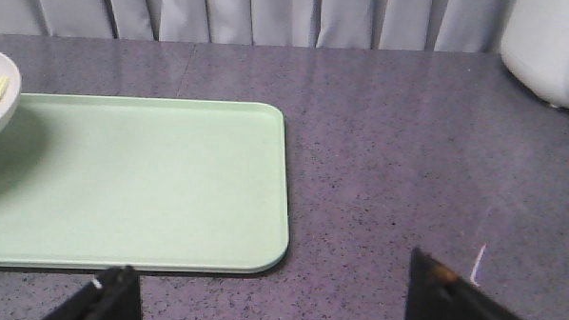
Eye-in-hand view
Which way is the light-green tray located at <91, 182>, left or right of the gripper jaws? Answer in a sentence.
Relative to my fingers, the light-green tray located at <91, 182> is on my left.
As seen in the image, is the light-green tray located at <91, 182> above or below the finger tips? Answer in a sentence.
In the image, the light-green tray located at <91, 182> is above the finger tips.
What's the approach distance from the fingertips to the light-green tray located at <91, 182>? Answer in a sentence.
The approach-axis offset between the TCP and the light-green tray located at <91, 182> is 31.7 centimeters.
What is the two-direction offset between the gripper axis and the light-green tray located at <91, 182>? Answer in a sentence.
To line the gripper up with the light-green tray located at <91, 182> in its own frame, it should move 16.7 centimeters left and 9.9 centimeters down.
